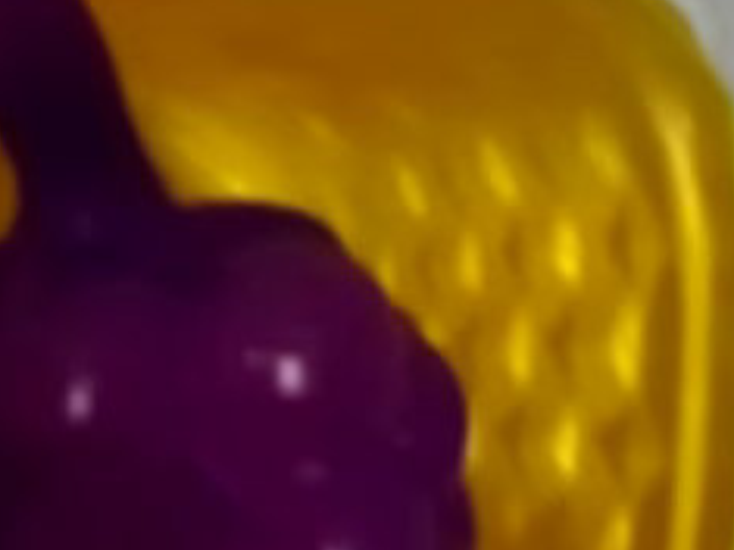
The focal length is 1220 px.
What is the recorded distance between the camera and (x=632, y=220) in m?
0.175

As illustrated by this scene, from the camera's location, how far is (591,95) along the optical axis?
0.175 meters

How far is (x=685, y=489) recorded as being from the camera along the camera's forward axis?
0.167m

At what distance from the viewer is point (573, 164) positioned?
7.08 inches

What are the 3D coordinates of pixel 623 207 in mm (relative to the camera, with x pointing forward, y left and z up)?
(176, -38, 10)

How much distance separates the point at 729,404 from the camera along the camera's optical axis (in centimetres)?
16.6

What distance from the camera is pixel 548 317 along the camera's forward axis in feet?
0.608

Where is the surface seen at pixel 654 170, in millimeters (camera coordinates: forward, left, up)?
(171, -41, 15)

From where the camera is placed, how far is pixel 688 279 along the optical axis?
0.552 ft

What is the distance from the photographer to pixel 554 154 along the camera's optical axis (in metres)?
0.181

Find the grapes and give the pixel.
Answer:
(123, 526)
